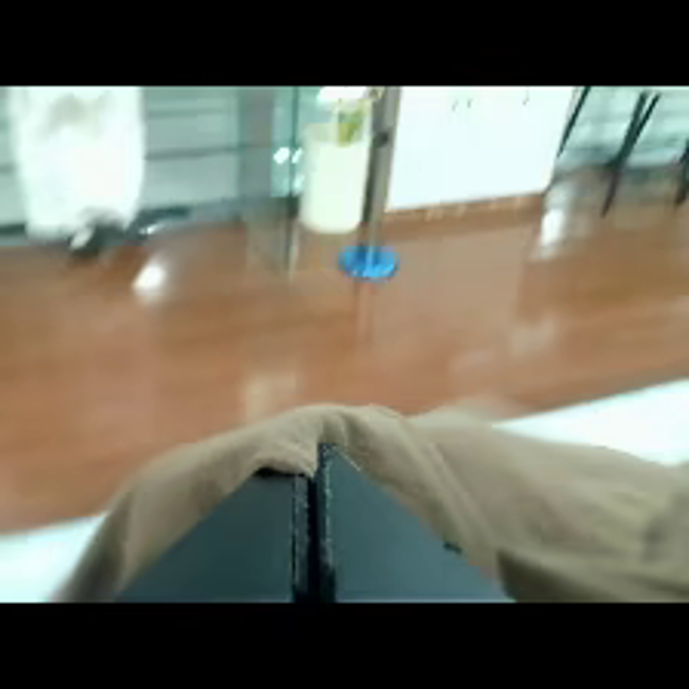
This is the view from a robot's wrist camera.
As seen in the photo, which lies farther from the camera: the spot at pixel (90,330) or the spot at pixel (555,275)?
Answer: the spot at pixel (555,275)
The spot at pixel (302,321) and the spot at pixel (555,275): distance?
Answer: 90 centimeters
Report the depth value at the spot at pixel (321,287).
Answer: 222 centimeters
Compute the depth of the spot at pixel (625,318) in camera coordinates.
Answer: 223 centimeters
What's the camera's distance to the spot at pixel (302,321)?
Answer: 208 centimeters
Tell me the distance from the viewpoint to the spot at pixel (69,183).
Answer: 200 centimeters
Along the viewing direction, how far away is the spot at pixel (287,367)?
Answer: 190 centimeters
